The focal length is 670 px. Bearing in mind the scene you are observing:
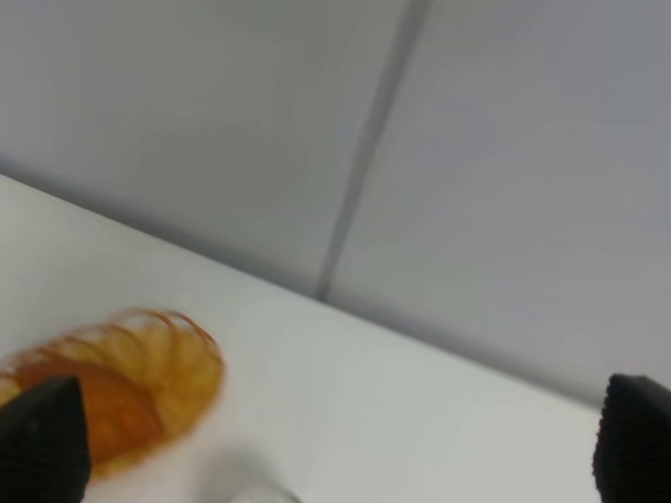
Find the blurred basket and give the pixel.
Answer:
(176, 361)

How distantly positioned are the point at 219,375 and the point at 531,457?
0.267 meters

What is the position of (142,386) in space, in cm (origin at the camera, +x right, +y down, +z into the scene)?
(-14.8, 10.4, 51.6)

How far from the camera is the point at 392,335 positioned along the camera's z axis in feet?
1.980

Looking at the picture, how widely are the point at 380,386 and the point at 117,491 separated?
22.3 cm

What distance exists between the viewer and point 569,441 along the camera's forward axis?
57.2 cm

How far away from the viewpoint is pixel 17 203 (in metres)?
0.624

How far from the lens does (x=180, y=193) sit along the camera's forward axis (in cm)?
58.7

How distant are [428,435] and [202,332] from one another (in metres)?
0.209

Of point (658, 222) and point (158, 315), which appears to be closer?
point (658, 222)

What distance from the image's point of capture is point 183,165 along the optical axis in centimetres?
55.6

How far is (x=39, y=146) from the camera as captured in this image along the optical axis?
1.975 feet

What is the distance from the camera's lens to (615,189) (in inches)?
17.21

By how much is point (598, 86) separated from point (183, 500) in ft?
1.305

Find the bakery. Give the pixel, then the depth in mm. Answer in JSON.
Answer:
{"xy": [108, 419], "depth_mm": 489}

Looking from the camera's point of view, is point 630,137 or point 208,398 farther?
point 208,398

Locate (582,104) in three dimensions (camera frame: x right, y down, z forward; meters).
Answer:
(0.144, -0.086, 0.395)

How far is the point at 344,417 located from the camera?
555mm
